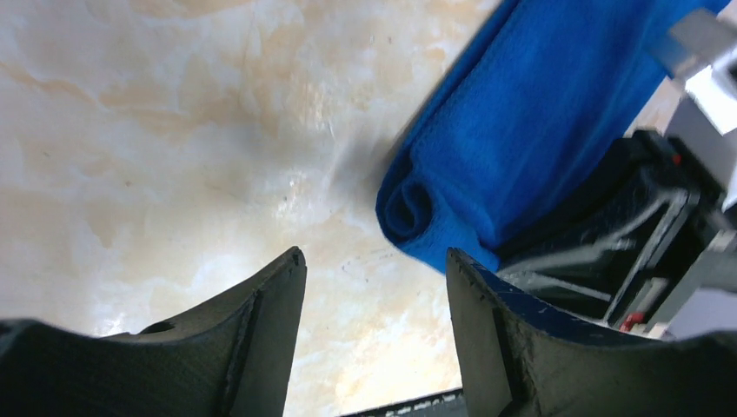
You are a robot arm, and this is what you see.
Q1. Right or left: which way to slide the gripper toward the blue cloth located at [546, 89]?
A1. That's right.

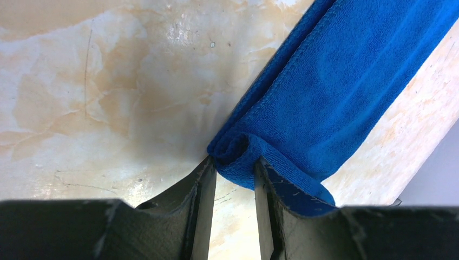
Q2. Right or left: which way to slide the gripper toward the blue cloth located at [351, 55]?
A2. That's right.

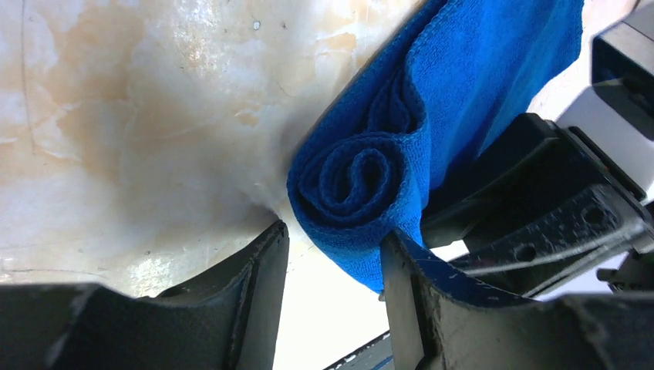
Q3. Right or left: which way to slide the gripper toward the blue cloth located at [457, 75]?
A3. That's right.

